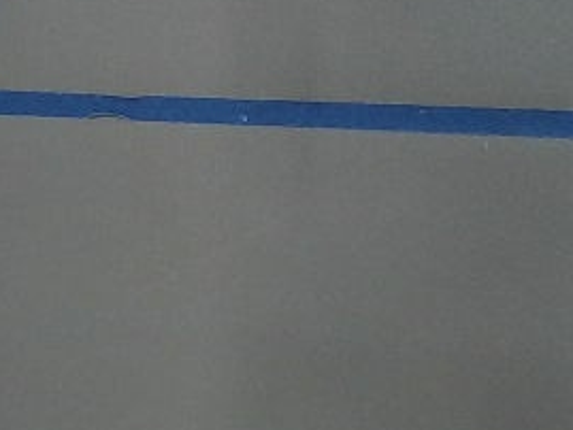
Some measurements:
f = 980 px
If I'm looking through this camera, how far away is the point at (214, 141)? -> Around 37.3 cm.
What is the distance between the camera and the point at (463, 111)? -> That's 35.1 cm.
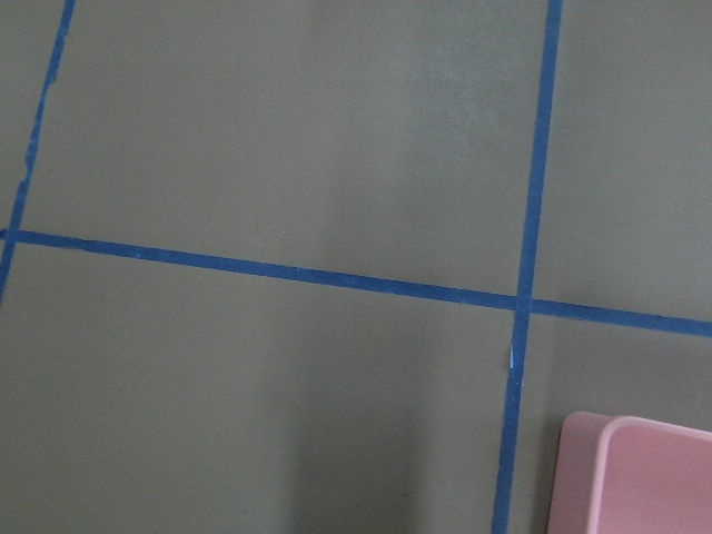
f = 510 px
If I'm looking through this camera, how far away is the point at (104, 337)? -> Around 39.4 cm.
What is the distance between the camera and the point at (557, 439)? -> That's 34.1 cm.
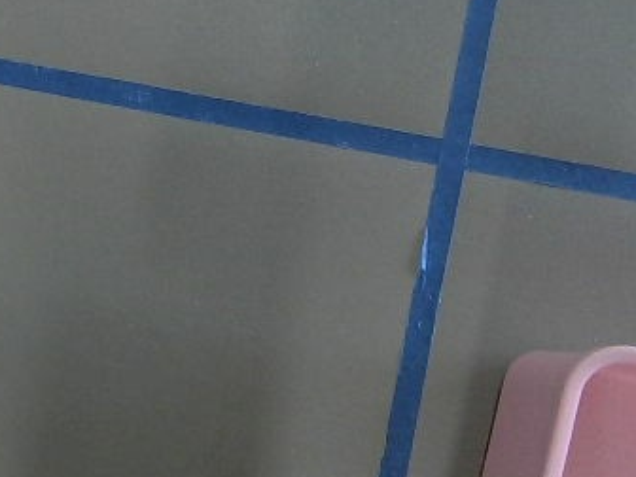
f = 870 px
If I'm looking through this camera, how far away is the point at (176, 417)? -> Around 32.5 cm.
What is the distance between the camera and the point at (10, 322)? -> That's 32.6 cm.
